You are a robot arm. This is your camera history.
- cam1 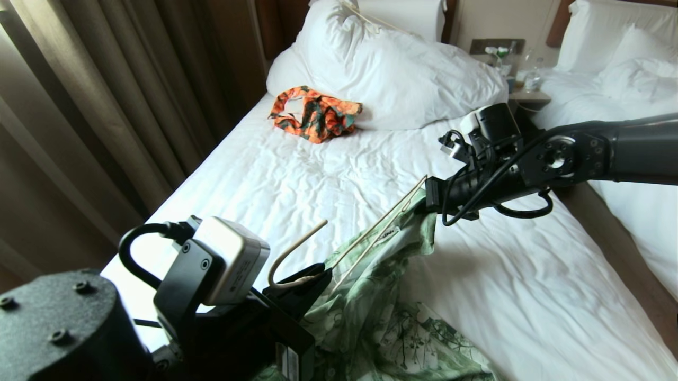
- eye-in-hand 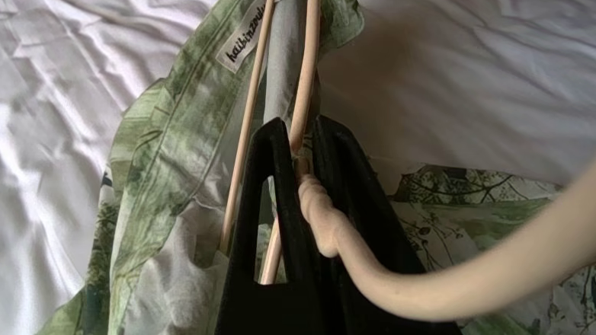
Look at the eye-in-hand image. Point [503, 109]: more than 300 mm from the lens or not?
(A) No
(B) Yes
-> B
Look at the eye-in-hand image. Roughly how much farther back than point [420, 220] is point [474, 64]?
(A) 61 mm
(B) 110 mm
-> B
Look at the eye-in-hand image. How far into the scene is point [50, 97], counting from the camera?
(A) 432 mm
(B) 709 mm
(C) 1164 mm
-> A
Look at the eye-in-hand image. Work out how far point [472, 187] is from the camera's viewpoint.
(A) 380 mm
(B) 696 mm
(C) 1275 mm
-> A
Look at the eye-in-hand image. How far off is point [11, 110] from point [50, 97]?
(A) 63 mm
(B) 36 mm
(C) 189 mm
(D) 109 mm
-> B
